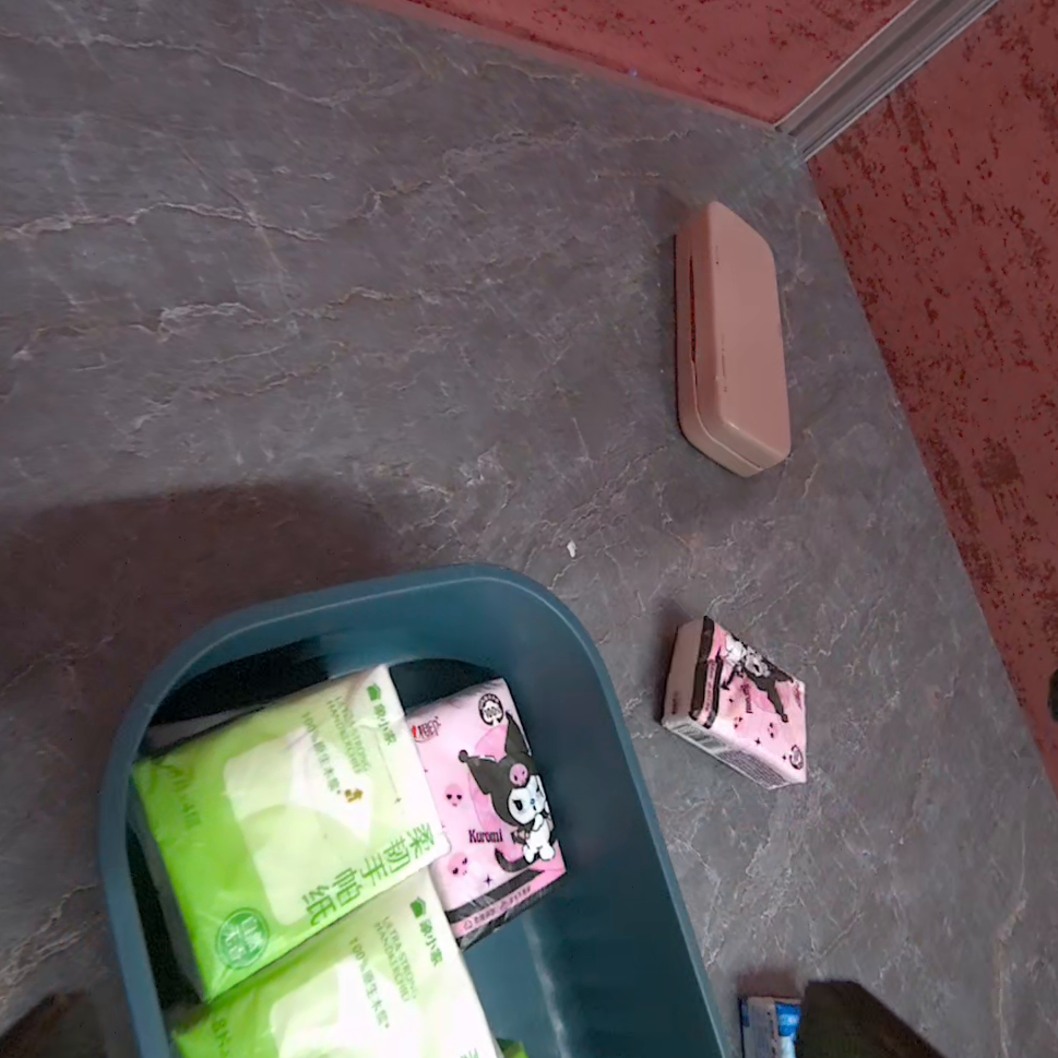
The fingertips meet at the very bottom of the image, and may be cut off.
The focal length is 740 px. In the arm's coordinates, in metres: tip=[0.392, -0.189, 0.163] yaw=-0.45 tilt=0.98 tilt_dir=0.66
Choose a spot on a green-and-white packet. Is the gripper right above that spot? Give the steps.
Green-and-white packet: pixel (346, 1045)
Going straight down, the gripper lands at: (228, 975)
Error right in the image ≈ 0.031 m
Error up in the image ≈ -0.015 m
Image right, in the arm's axes = (cos(yaw), sin(yaw)) = (cos(-0.45), sin(-0.45)) = (0.900, -0.435)
Image up, in the arm's axes = (-sin(yaw), cos(yaw)) = (0.435, 0.900)
Move = error right × image right + error up × image up = 0.031 × (0.900, -0.435) + (-0.015) × (0.435, 0.900) = (0.021, -0.027) m
Goal = tip + move = (0.392, -0.189) + (0.021, -0.027) = (0.413, -0.216) m
Length of the move = √(0.021² + (-0.027)²) = 0.034 m
Lined up (within 0.02 m)? 0.034 ≥ 0.02, so no
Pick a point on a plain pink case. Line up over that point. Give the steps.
Plain pink case: pixel (733, 417)
Going straight down, the gripper lands at: (228, 975)
Error right in the image ≈ 0.268 m
Error up in the image ≈ 0.256 m
Image right, in the arm's axes = (cos(yaw), sin(yaw)) = (cos(-0.45), sin(-0.45)) = (0.900, -0.435)
Image up, in the arm's axes = (-sin(yaw), cos(yaw)) = (0.435, 0.900)
Move = error right × image right + error up × image up = 0.268 × (0.900, -0.435) + 0.256 × (0.435, 0.900) = (0.353, 0.114) m
Goal = tip + move = (0.392, -0.189) + (0.353, 0.114) = (0.745, -0.075) m
Length of the move = √(0.353² + 0.114²) = 0.371 m
Lined up already (within 0.02 m)? 0.371 ≥ 0.02, so no
